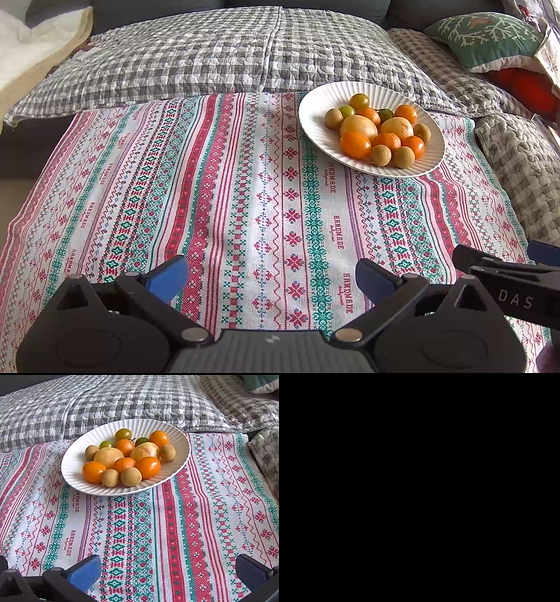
camera-to-white ribbed plate located at <72, 469> distance:
33.1 cm
measured depth of the patterned cloth located at <198, 519>:
26.6 cm
the patterned cloth located at <198, 519> / the white ribbed plate located at <72, 469> distance:
21.2 cm
point-to-point distance the grey checked quilt located at <103, 398>–point <105, 427>:
12.2 cm
